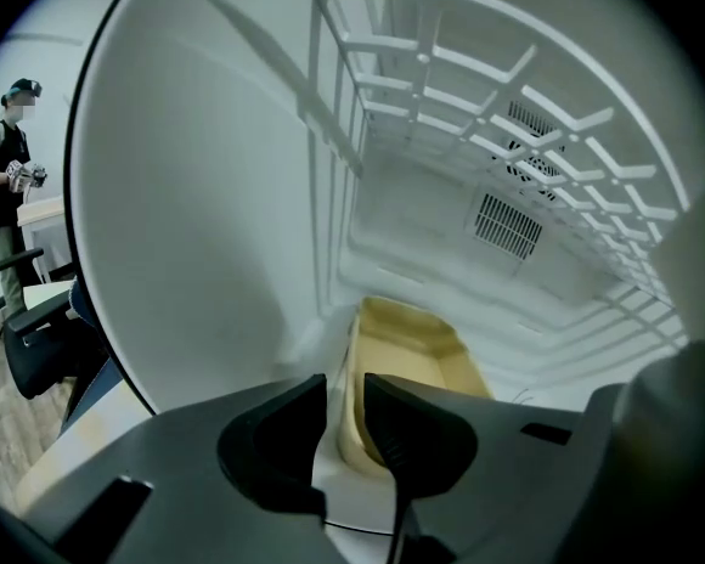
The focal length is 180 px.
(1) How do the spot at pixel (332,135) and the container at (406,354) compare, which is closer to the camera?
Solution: spot at pixel (332,135)
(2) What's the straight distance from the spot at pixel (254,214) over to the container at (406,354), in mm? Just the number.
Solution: 181
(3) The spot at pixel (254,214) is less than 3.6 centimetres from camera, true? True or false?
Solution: false
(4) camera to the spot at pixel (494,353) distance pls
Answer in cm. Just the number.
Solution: 23.4
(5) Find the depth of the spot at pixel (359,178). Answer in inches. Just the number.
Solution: 7.0
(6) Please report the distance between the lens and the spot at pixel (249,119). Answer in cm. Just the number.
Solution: 3.6
